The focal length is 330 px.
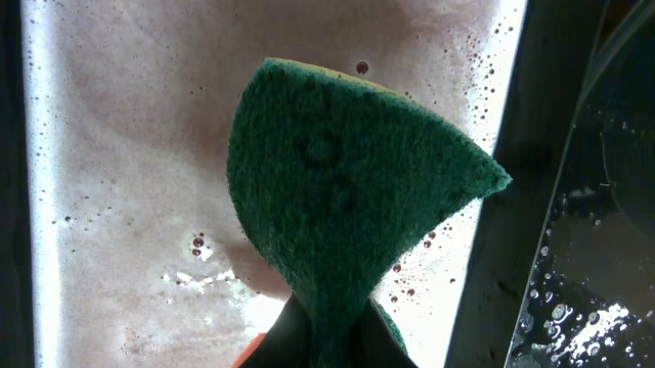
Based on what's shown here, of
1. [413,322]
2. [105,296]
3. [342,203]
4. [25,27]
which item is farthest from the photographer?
[413,322]

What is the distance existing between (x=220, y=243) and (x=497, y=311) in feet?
0.392

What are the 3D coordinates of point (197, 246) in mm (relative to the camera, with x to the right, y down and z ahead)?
(-52, 24, 129)

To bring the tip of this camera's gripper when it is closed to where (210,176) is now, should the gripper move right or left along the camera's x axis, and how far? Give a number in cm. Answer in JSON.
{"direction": "left", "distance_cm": 4.4}

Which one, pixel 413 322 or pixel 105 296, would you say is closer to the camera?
pixel 105 296

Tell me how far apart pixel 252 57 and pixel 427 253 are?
0.358ft

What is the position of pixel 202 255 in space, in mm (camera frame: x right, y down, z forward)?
(-51, 28, 131)

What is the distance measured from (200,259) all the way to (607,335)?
0.731ft

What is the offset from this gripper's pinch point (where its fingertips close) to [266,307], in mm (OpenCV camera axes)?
(-26, 18, 45)

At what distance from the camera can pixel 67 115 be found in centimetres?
11.0

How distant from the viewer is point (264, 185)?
3.12 inches

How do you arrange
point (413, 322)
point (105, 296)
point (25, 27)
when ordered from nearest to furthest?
point (25, 27) → point (105, 296) → point (413, 322)

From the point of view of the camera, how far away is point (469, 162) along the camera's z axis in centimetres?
7.8

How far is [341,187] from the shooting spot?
75 millimetres

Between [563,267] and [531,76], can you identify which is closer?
[531,76]

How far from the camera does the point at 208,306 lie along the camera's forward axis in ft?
0.444

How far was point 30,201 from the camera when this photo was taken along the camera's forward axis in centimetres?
11.3

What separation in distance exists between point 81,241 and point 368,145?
0.372ft

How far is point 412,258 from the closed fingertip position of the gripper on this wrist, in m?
0.066

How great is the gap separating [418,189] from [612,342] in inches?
7.89

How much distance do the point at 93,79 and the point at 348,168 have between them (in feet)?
0.314

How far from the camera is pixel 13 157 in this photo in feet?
0.354

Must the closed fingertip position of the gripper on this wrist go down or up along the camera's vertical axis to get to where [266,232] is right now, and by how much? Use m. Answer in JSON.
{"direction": "up", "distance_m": 0.022}

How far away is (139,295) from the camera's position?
12.9 cm

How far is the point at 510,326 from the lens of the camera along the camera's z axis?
0.136m

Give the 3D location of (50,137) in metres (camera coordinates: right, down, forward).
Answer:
(-0.095, -0.016, 0.111)
